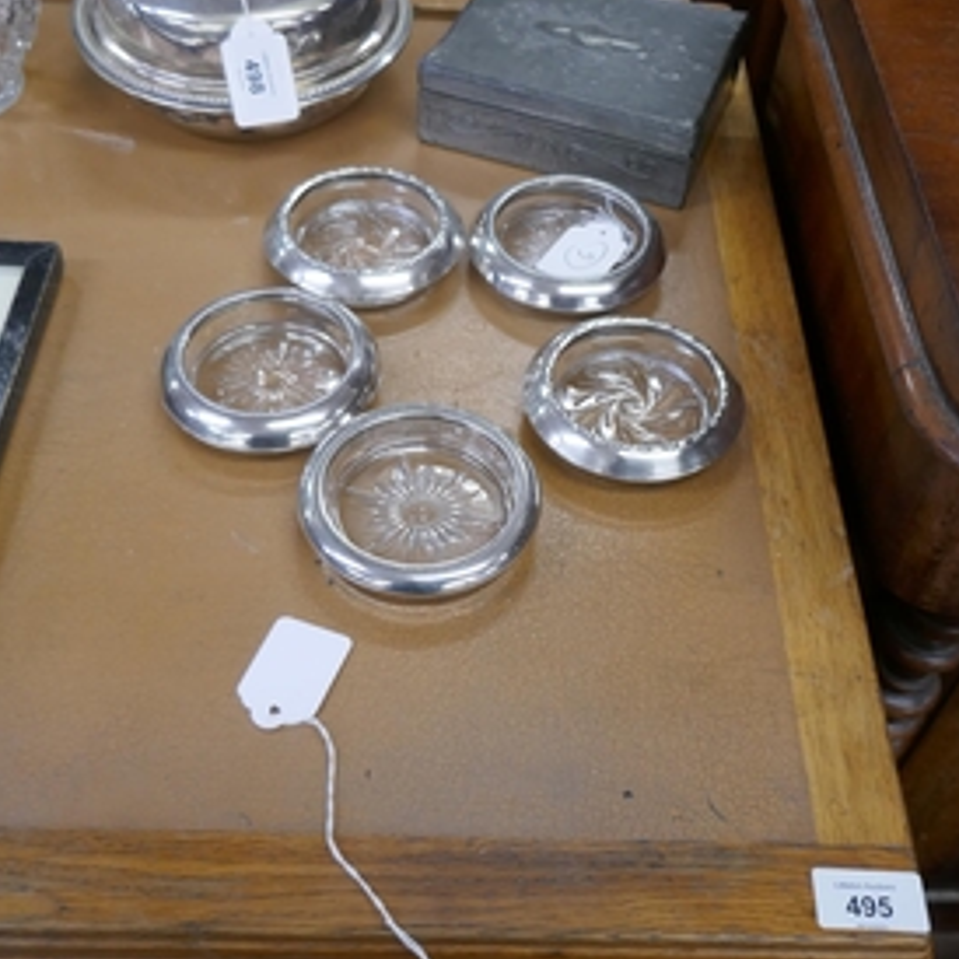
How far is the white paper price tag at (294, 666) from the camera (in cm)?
71.5
